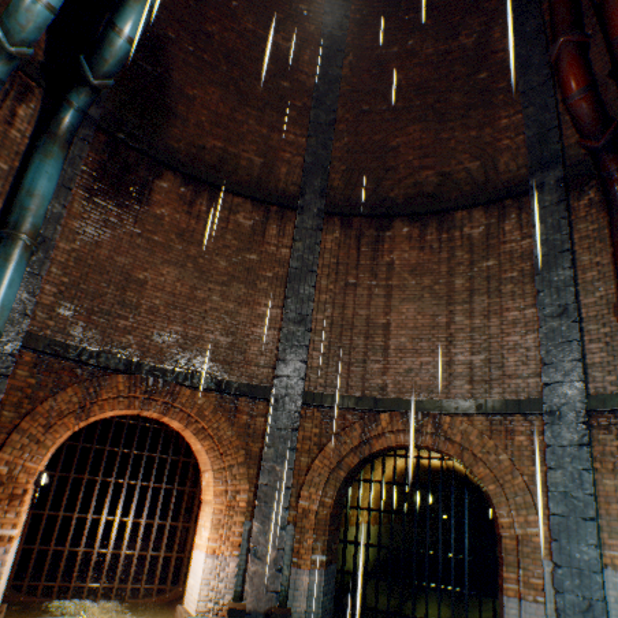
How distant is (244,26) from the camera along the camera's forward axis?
11.9 metres

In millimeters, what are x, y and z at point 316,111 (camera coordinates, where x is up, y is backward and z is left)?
(5130, -12166, -203)

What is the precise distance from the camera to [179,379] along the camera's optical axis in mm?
9041

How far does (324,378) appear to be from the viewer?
9.76 meters

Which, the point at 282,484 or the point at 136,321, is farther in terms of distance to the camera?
the point at 136,321

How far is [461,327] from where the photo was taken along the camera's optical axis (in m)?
9.54

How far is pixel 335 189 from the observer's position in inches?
468

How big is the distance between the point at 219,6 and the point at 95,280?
7.64 meters

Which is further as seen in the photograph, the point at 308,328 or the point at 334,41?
the point at 334,41

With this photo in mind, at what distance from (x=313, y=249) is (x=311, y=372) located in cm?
308

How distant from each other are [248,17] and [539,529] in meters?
13.2

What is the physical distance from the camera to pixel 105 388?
8.28 metres

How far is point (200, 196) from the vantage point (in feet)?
35.7

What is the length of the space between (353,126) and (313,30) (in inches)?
102

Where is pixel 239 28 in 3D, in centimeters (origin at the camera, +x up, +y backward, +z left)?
(701, -1188, 174)

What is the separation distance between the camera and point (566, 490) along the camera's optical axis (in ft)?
23.2

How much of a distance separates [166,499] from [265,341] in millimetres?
9873

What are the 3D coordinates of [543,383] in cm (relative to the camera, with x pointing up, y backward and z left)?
(-142, -803, -437)

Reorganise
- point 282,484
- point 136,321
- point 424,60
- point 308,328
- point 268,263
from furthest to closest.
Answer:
point 424,60
point 268,263
point 308,328
point 136,321
point 282,484

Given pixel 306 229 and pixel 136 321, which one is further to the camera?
pixel 306 229

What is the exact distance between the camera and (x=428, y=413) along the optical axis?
8.85 m

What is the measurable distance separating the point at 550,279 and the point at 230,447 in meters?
7.27

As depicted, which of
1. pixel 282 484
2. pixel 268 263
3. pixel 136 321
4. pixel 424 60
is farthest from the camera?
pixel 424 60
